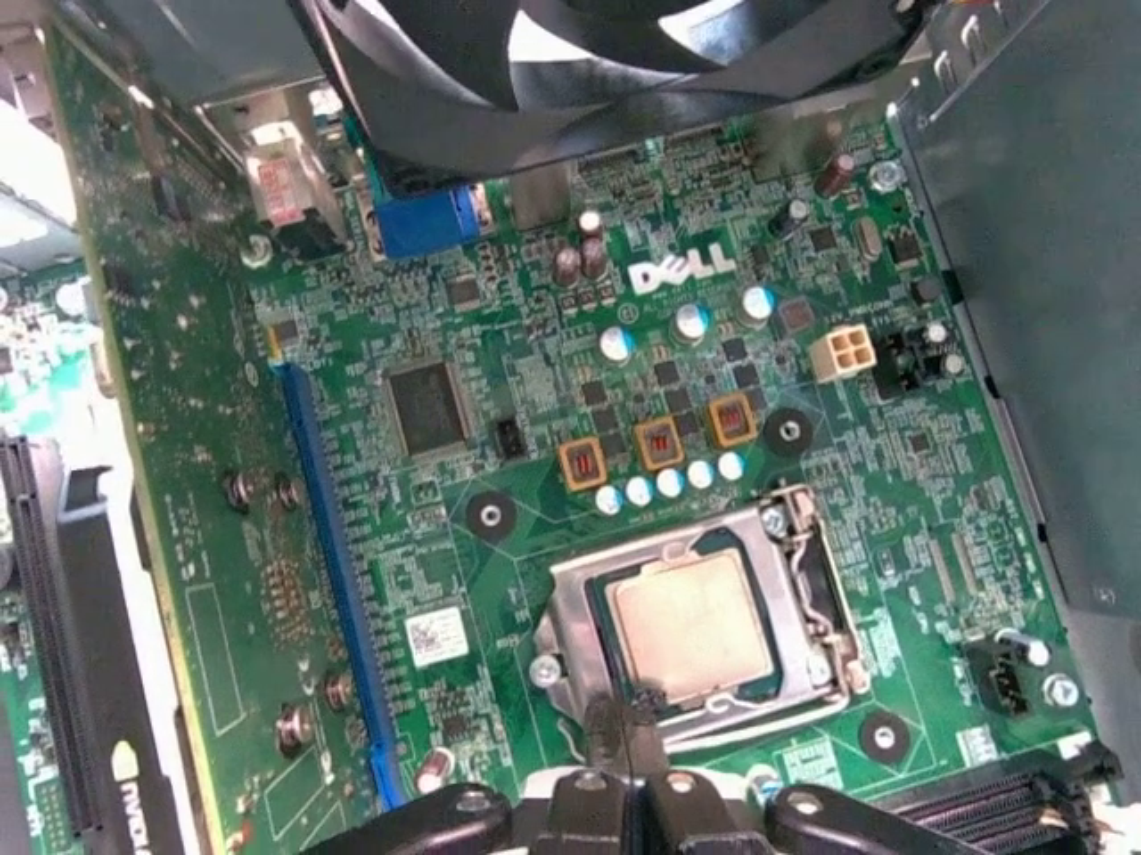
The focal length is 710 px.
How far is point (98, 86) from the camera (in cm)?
11.6
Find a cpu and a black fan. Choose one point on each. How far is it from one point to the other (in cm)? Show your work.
Cpu: pixel (696, 624), depth: about 16.1 cm
Black fan: pixel (589, 54), depth: about 12.2 cm
Offset across the image: about 11.2 cm
Depth offset = 16.1 - 12.2 = 3.9 cm
Total distance = sqrt(offset across the image^2 + depth offset^2) = sqrt(11.2^2 + 3.9^2) = 11.9 cm
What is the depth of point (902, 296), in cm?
17.6
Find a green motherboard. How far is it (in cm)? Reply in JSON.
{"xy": [537, 357], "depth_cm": 17.3}
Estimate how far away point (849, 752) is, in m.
0.165
